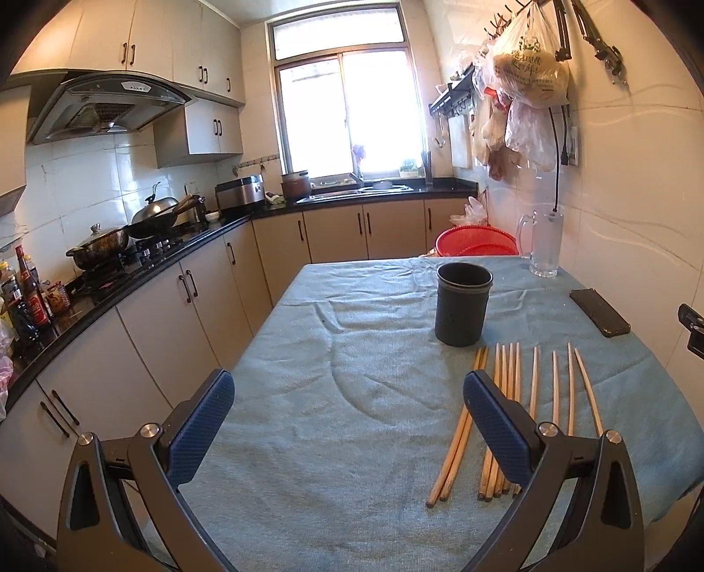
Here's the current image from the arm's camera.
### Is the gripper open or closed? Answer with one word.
Open

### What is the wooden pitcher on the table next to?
The pitcher is clear, not wooden; it's by the wall.

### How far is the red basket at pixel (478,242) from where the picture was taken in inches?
40.4

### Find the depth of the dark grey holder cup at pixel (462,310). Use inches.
13.2

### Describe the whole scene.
This is a kitchen with pale cabinets, dark countertops, a stove under a range hood and a bright window at the back. In front is a table covered with a cloth, holding a cup, some wooden chopsticks, a clear pitcher and a phone. Plastic bags hang on the tiled wall to the right.

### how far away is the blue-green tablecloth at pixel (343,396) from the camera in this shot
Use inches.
12.1

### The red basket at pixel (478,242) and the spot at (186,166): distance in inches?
77.1

